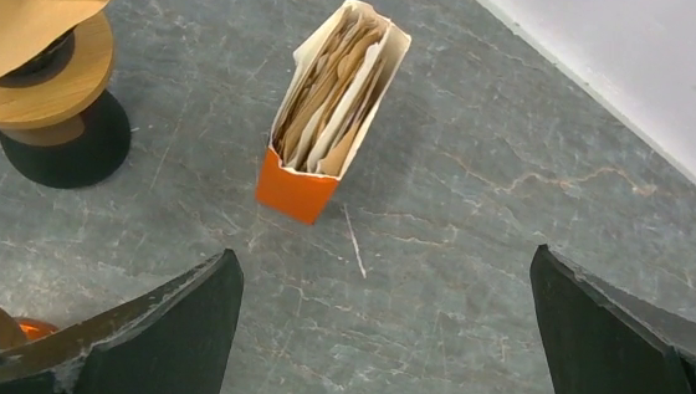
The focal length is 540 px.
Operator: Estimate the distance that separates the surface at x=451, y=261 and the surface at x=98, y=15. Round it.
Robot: approximately 13 inches
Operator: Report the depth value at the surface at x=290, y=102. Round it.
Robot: approximately 14 inches
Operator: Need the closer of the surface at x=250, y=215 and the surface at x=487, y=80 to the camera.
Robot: the surface at x=250, y=215
